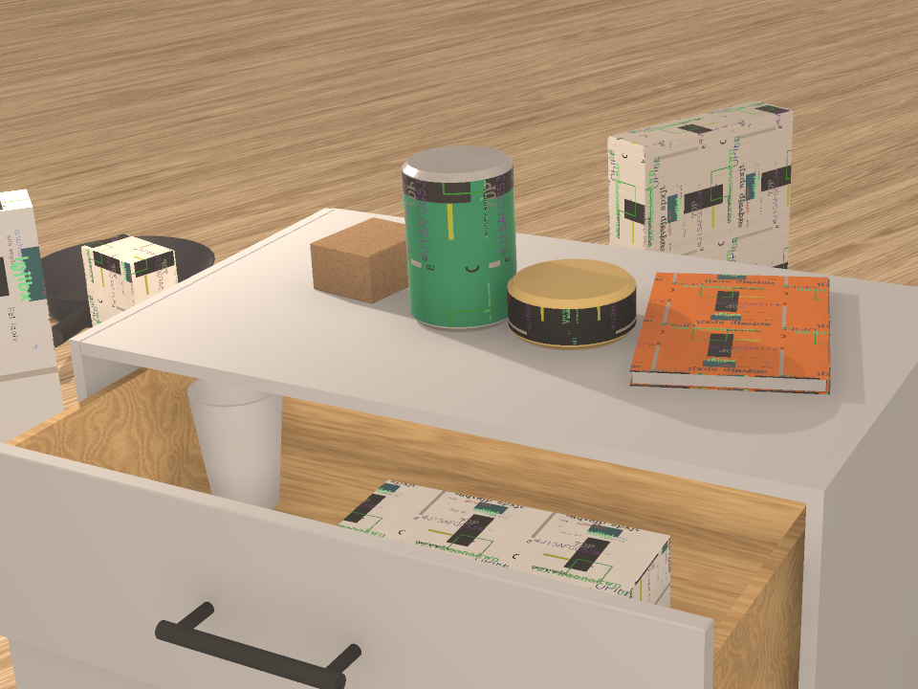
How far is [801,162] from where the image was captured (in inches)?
96.97

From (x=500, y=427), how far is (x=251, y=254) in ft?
1.231

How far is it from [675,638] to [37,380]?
0.861 metres

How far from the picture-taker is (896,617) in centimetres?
104.8

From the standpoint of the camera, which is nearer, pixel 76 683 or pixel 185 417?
pixel 76 683

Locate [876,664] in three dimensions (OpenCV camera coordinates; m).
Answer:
(0.266, 0.204, 1.016)

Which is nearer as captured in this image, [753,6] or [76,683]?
[76,683]

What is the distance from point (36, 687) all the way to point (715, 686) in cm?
49.9

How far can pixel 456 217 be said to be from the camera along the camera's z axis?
1.031 metres

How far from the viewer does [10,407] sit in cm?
145.4

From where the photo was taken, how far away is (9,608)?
1002 millimetres

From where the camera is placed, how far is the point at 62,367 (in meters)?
1.835

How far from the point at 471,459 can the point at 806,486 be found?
0.381 m

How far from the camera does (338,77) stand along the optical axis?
3146mm

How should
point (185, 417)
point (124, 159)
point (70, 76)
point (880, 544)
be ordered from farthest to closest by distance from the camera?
point (70, 76) → point (124, 159) → point (185, 417) → point (880, 544)

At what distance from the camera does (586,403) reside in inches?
37.51

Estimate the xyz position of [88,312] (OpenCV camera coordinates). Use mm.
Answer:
(-430, -37, 1851)
